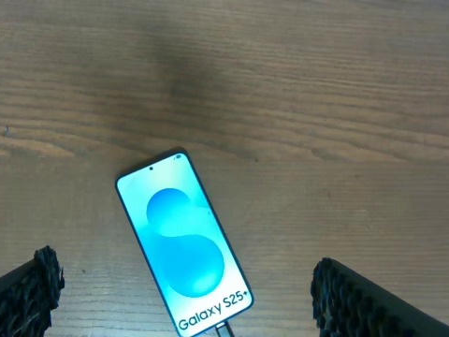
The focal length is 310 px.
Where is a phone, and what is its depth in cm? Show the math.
Location: (204, 288)
Opposite edges: (146, 258), (220, 225)
Size in pixels = √((220 - 146)² + (258 - 225)²) = 81 px
Actual size ≈ 7.3 cm
Depth = focal length · actual size / size in pixels = 310 · 7.3 / 81 = 27.9 cm
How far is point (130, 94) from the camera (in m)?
0.310
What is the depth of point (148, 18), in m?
0.330
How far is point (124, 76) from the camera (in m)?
0.313
